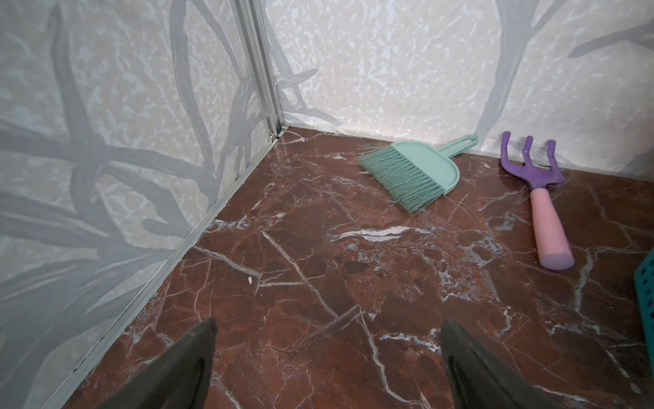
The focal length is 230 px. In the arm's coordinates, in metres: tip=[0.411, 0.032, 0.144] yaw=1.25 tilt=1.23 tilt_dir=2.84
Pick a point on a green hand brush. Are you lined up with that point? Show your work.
Green hand brush: pixel (411, 178)
Spot straight below the gripper: (336, 385)
Offset right in the image ≈ 0.116 m
Offset up in the image ≈ 0.222 m
Image right, in the arm's axes = (cos(yaw), sin(yaw)) = (cos(1.25), sin(1.25)) = (0.315, 0.949)
Image up, in the arm's axes = (-sin(yaw), cos(yaw)) = (-0.949, 0.315)
Move = offset right * image right + offset up * image up = 0.116 * (0.315, 0.949) + 0.222 * (-0.949, 0.315) = (-0.174, 0.180) m
Target = tip + move = (0.411, 0.032) + (-0.174, 0.180) = (0.237, 0.212) m
Distance to move = sqrt((-0.174)^2 + 0.180^2) = 0.250 m
Lined up (within 0.02 m)? 0.250 >= 0.02, so no
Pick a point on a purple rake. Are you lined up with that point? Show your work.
Purple rake: pixel (542, 198)
Spot straight below the gripper: (336, 385)
Offset right in the image ≈ 0.258 m
Offset up in the image ≈ 0.166 m
Image right, in the arm's axes = (cos(yaw), sin(yaw)) = (cos(1.25), sin(1.25)) = (0.315, 0.949)
Image up, in the arm's axes = (-sin(yaw), cos(yaw)) = (-0.949, 0.315)
Move = offset right * image right + offset up * image up = 0.258 * (0.315, 0.949) + 0.166 * (-0.949, 0.315) = (-0.076, 0.297) m
Target = tip + move = (0.411, 0.032) + (-0.076, 0.297) = (0.335, 0.329) m
Distance to move = sqrt((-0.076)^2 + 0.297^2) = 0.307 m
Lined up (within 0.02 m)? 0.307 >= 0.02, so no
